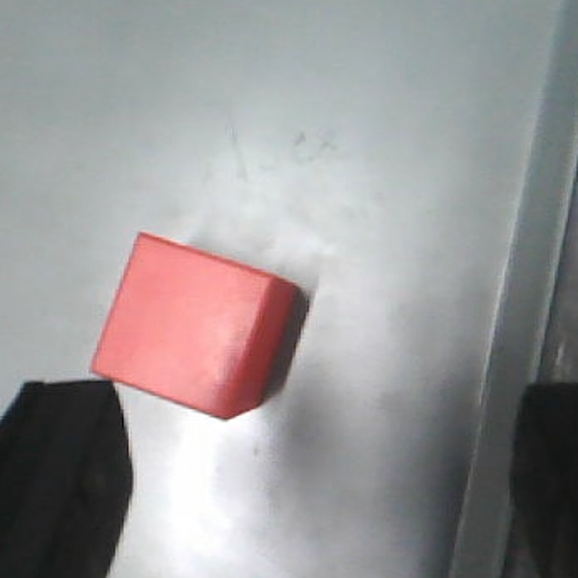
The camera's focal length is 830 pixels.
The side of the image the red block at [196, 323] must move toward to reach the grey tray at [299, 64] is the right.
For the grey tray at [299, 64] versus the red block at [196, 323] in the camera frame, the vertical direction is up.
